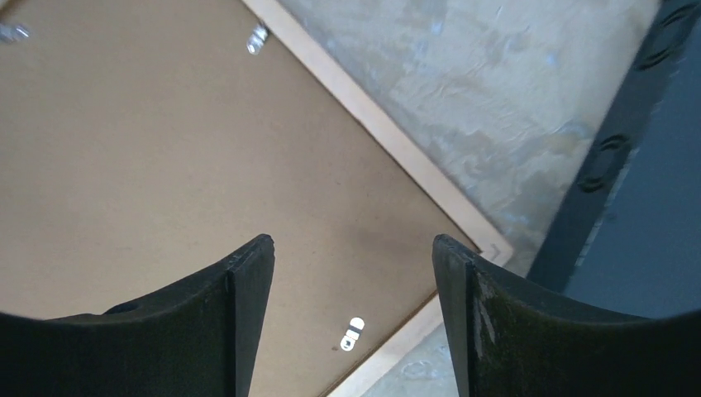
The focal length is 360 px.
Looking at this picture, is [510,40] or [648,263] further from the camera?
[510,40]

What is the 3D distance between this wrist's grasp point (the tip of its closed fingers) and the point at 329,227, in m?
0.076

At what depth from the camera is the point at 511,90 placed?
22.7 centimetres

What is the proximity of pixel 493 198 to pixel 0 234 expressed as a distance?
1.067 ft

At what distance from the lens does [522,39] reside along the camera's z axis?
224mm

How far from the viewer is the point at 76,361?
1.91 inches

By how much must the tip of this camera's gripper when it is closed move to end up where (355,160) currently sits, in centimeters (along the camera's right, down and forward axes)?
(0.0, -4.3, 7.3)

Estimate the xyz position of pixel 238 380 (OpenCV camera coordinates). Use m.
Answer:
(-0.034, 0.051, 0.103)

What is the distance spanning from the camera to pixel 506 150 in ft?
0.761

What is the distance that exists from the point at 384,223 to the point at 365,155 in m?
0.044

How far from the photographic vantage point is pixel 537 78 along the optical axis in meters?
0.226

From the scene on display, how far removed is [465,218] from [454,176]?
0.032m

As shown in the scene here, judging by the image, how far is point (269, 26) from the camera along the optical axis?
0.716 feet

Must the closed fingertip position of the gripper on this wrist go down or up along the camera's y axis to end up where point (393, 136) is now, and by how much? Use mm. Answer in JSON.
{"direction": "up", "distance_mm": 57}

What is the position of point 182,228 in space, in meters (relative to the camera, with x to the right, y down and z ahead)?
(-0.111, 0.015, 0.227)

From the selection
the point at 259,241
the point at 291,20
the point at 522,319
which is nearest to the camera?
the point at 522,319

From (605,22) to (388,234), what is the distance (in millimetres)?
190

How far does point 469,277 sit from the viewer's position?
0.101 metres

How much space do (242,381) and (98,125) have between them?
0.206m

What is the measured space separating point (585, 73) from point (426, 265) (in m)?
0.159

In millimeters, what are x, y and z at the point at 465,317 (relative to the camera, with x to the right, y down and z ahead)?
(32, 33, 105)

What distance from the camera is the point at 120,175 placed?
0.751ft

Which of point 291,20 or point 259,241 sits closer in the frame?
point 259,241

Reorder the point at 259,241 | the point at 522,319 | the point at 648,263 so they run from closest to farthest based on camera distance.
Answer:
1. the point at 522,319
2. the point at 259,241
3. the point at 648,263

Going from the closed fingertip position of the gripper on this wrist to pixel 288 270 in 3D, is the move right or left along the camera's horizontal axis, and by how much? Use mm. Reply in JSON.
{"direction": "left", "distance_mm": 42}

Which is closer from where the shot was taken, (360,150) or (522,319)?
(522,319)

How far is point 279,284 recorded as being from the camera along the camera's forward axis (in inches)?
8.97
